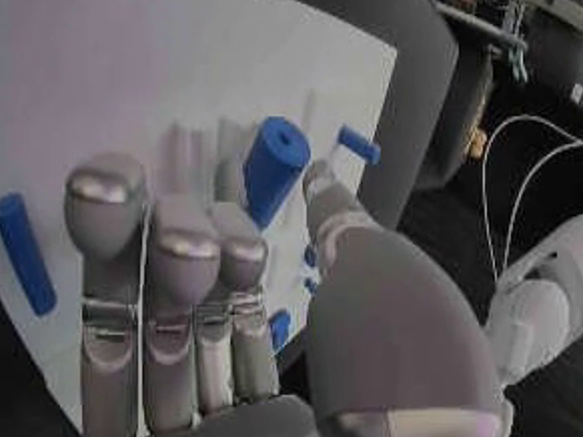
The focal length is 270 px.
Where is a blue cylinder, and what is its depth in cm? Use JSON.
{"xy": [279, 153], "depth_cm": 15.0}
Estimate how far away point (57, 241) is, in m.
0.113
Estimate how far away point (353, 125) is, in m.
0.271
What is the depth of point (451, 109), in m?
1.089
